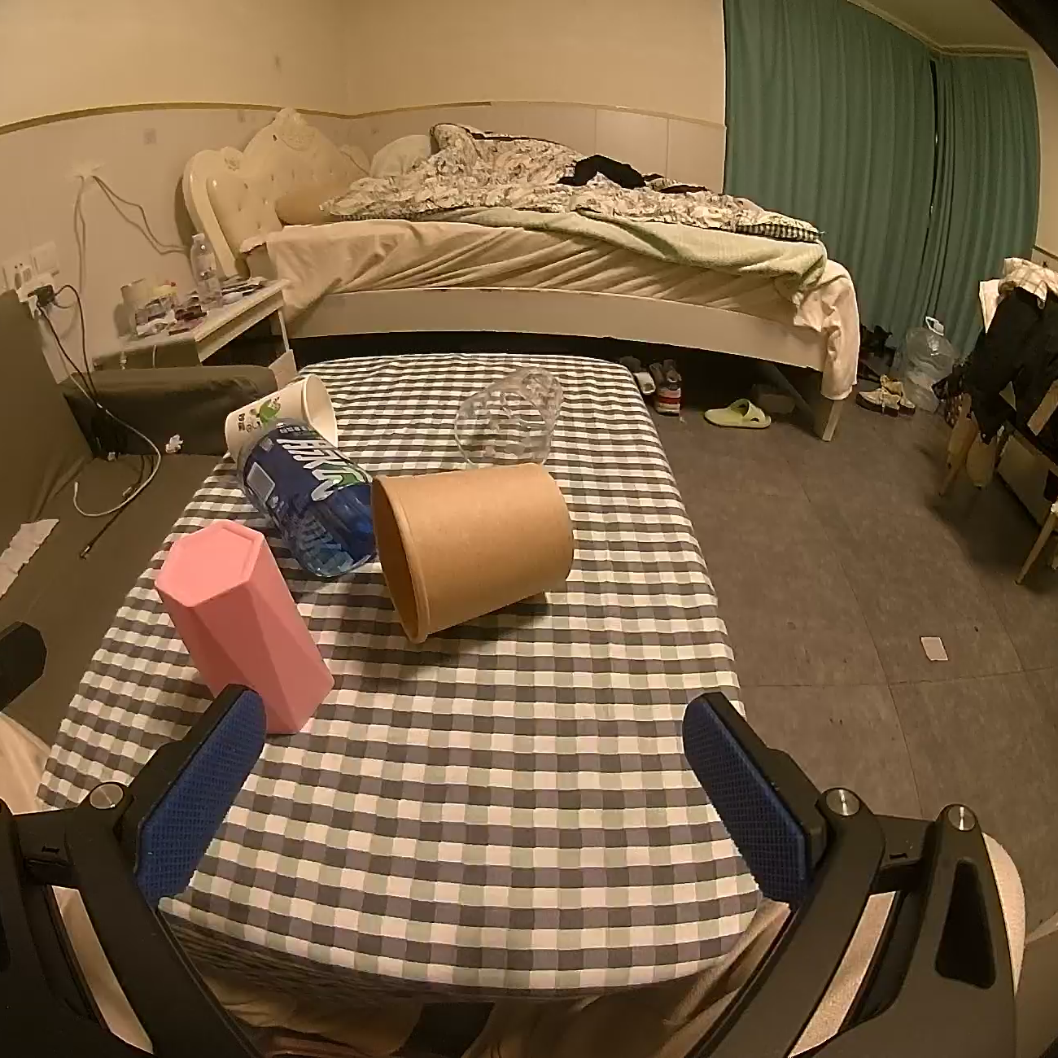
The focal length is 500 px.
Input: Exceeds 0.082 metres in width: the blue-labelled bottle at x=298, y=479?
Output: no
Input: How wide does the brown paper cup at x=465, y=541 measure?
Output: 71 millimetres
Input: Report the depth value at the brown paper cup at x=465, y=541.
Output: 232 millimetres
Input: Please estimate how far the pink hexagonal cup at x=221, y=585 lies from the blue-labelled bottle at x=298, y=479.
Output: 113 millimetres
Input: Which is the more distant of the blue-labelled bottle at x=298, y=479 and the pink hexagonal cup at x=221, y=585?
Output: the blue-labelled bottle
